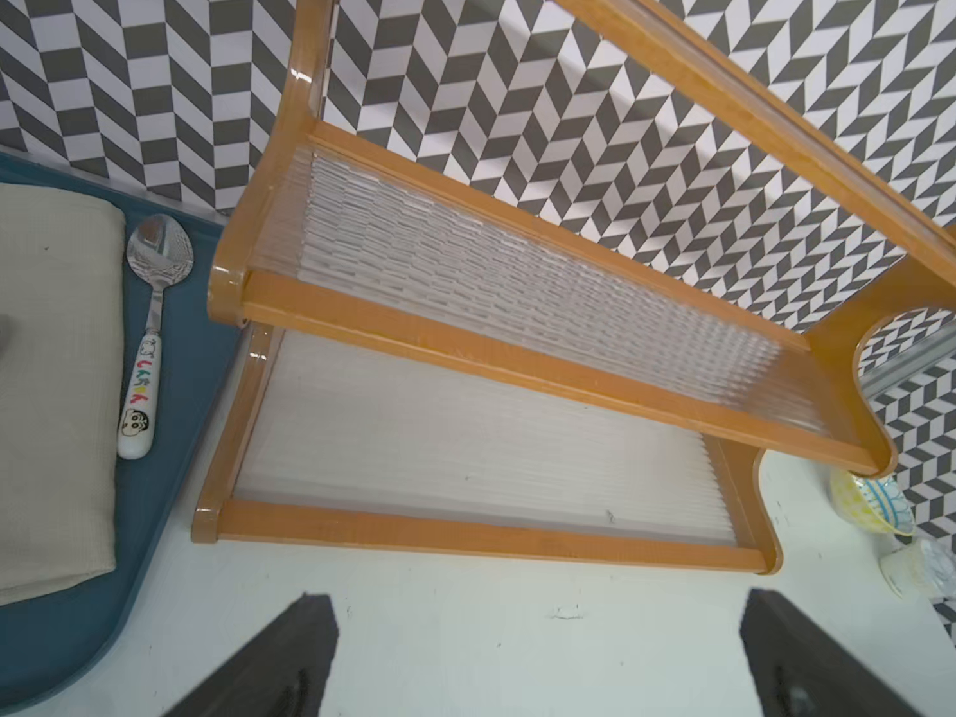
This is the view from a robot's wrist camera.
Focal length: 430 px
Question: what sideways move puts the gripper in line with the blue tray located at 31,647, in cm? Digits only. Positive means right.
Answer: -23.0

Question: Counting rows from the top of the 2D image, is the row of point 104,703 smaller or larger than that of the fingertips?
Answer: larger

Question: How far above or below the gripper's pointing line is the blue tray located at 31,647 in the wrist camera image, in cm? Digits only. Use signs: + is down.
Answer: +11.6

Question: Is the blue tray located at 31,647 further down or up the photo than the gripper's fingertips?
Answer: down

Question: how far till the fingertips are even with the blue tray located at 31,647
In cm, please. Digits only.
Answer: 6.2

